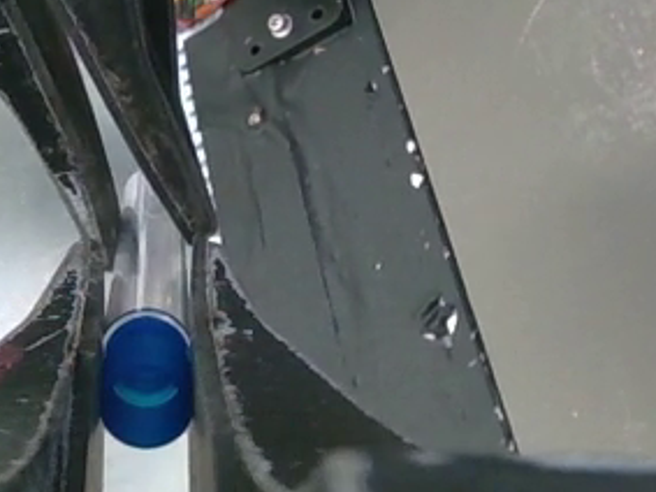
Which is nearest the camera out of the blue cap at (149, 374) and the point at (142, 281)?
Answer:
the blue cap at (149, 374)
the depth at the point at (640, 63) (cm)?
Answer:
approximately 39 cm
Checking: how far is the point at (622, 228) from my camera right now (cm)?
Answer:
approximately 38 cm
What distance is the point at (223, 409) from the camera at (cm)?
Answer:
approximately 8 cm
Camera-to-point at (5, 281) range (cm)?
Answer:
approximately 57 cm
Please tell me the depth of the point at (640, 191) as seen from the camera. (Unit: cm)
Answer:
approximately 38 cm
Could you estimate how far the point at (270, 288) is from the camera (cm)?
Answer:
approximately 46 cm
